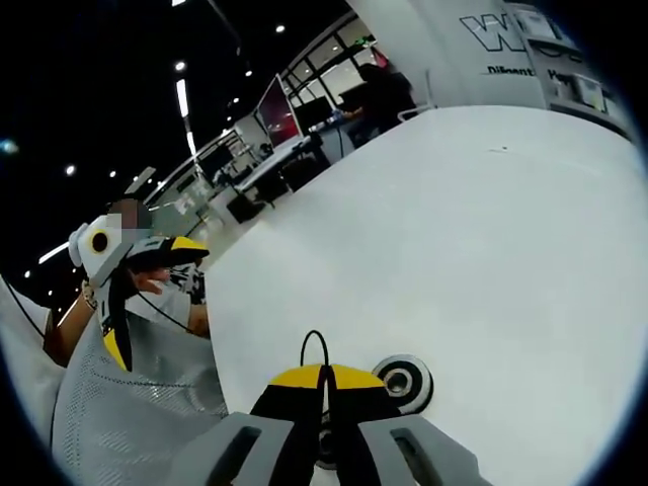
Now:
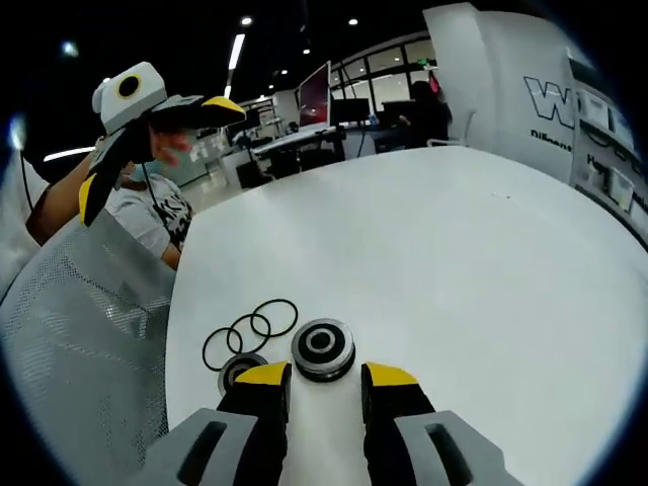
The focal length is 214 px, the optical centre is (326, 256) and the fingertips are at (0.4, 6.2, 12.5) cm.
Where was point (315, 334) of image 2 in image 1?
[391, 376]
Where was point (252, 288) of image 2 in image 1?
[288, 324]
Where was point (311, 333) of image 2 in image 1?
[387, 375]
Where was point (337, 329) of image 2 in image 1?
[410, 365]
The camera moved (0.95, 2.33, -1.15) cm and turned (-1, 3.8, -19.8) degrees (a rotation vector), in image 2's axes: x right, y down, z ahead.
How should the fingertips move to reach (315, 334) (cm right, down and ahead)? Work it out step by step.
In image 1: (391, 376)
Lens distortion: too large to triangulate
Estimated depth ≈ 13.7 cm
Right of the camera ≈ -0.8 cm
Down from the camera ≈ 5.3 cm
Offset = (right, down, depth) - fingertips = (-0.8, 5.3, 13.7) - (0.4, 6.2, 12.5) = (-1.2, -0.9, 1.2) cm
Is that point where the fingertips would close? maybe
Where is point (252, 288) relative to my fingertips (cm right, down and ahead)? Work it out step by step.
In image 1: (288, 324)
Lens distortion: too large to triangulate
Estimated depth ≈ 21.5 cm
Right of the camera ≈ -7.8 cm
Down from the camera ≈ 3.4 cm
Offset = (right, down, depth) - fingertips = (-7.8, 3.4, 21.5) - (0.4, 6.2, 12.5) = (-8.2, -2.8, 9.0) cm
Is that point where the fingertips would close? no
